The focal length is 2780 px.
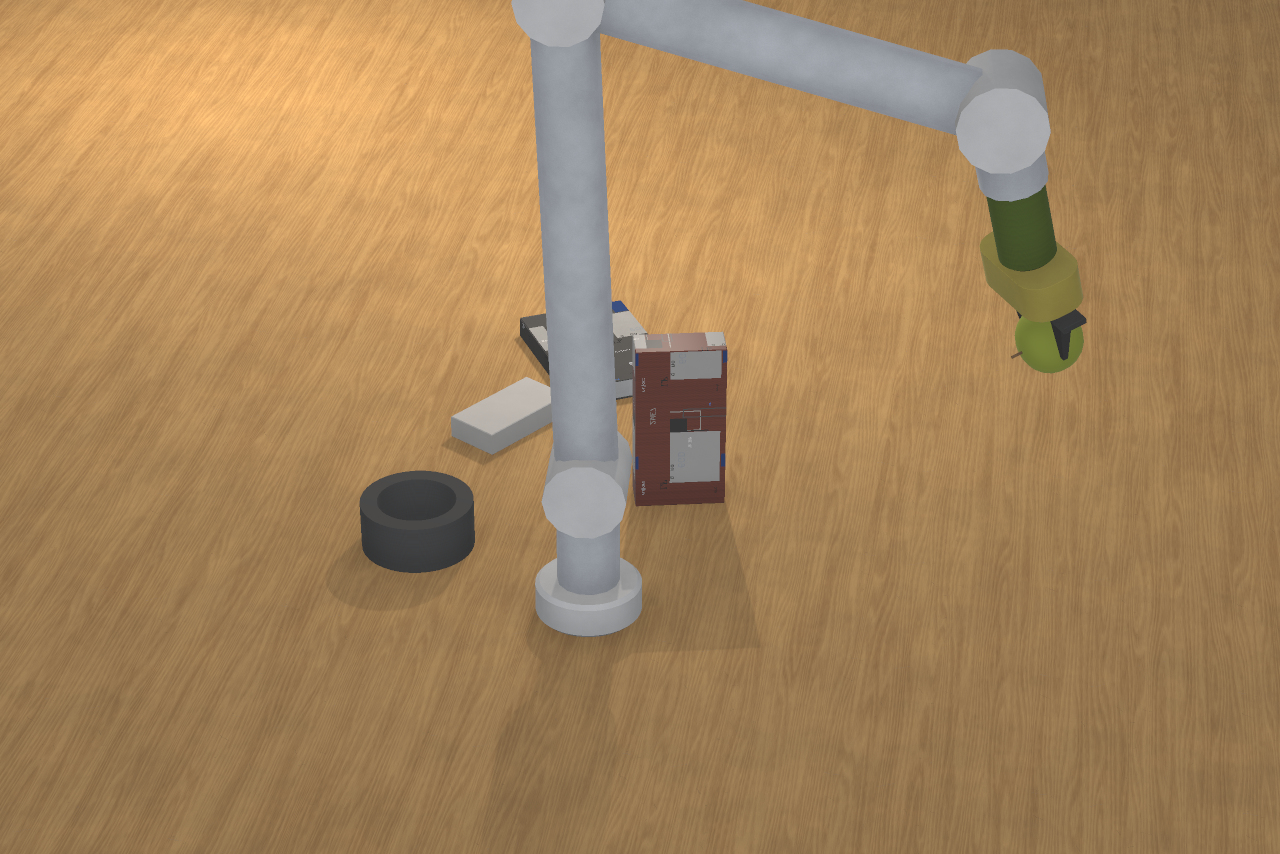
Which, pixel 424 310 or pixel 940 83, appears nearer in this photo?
pixel 940 83

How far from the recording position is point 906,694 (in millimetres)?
2463

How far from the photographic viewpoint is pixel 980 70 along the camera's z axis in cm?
224.4

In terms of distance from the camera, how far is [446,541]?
2.627m

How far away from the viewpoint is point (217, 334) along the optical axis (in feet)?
10.005

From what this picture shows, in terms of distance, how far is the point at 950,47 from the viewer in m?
3.767

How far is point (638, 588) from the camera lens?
2.552 meters

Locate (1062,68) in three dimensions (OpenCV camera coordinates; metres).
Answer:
(0.562, -0.477, 3.704)

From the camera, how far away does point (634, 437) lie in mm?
2712

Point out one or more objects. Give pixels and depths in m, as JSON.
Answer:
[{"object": "box", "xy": [504, 416], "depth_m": 2.844}]

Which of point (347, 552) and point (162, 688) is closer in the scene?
point (162, 688)

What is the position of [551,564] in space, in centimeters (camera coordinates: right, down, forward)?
(-8.2, 12.8, 258.2)

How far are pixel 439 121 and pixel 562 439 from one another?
3.852 ft

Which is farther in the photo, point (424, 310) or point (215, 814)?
point (424, 310)

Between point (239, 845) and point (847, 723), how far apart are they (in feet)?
1.759

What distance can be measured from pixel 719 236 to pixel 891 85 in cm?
103.6

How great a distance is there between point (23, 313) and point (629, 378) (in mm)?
700

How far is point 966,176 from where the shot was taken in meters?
3.407
